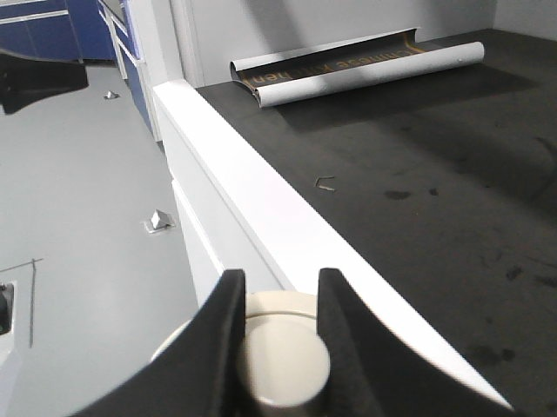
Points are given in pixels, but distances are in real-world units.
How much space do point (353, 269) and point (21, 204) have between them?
7.413ft

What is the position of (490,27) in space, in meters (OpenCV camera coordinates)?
(0.495, -0.398, 1.020)

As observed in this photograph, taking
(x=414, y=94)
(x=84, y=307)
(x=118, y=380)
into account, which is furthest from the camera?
(x=84, y=307)

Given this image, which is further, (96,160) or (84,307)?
(96,160)

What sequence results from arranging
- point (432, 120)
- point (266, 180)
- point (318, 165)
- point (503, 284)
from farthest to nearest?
point (432, 120), point (318, 165), point (266, 180), point (503, 284)

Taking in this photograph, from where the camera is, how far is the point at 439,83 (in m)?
0.720

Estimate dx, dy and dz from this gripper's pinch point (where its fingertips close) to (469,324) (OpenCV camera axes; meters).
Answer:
(0.130, 0.059, 0.177)

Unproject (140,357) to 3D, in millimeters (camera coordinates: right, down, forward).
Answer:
(-425, 495, 1320)

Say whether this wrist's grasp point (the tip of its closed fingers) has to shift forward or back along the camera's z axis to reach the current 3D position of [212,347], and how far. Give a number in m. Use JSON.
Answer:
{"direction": "back", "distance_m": 0.041}

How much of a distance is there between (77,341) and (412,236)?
1.335 metres

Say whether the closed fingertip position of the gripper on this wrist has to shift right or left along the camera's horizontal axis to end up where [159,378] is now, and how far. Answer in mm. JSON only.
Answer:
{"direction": "left", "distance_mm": 19}

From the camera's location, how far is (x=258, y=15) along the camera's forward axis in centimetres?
78.4

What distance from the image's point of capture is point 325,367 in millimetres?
100

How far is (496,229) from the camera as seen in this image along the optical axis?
38.2 centimetres

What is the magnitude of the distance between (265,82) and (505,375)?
626 mm

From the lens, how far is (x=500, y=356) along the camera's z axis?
0.275 metres

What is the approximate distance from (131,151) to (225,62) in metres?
1.957

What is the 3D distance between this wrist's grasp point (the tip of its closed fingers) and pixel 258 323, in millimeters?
9

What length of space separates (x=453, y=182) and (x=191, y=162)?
37.9 centimetres

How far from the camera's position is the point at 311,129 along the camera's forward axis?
599 millimetres

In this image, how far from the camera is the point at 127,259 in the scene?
1.725 meters

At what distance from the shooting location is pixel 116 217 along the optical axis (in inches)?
78.19

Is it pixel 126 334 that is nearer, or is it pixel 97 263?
pixel 126 334

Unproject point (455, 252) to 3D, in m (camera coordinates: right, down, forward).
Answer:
(0.146, 0.047, 0.360)

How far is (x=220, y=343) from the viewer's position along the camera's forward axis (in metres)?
0.081

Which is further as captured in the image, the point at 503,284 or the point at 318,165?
the point at 318,165

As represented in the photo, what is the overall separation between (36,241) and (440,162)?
6.109 ft
